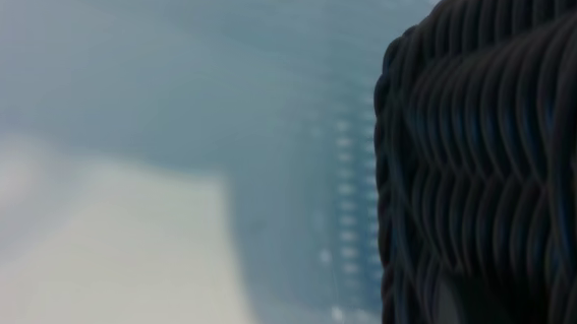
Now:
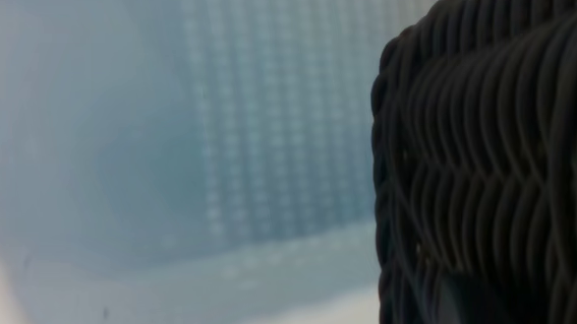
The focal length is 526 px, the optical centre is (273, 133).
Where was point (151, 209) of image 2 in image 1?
[314, 62]
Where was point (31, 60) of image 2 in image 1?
out of view
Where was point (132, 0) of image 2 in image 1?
out of view
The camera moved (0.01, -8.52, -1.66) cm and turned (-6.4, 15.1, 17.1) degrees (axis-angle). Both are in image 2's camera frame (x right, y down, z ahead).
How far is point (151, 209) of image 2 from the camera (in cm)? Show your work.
In image 1: (314, 62)
Lens distortion: small
Corrected for the turn = (314, 62) rotated by (6.4, -15.1, -17.1) degrees = (142, 11)
Parallax in y = 11 - 209 = -198 px
Pixels from centre = 11 - 133 = -122 px
Depth = (focal length * move down - pixels from centre * move ahead) / parallax = (526 * (-8.52) - (-122) * (-1.66)) / (-198) = (-4481.52 - 202.52) / (-198) = -4684.04 / (-198) = 23.7 cm
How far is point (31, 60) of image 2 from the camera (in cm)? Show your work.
In image 1: out of view, so can't triangulate
Estimated depth ~ 21.5 cm
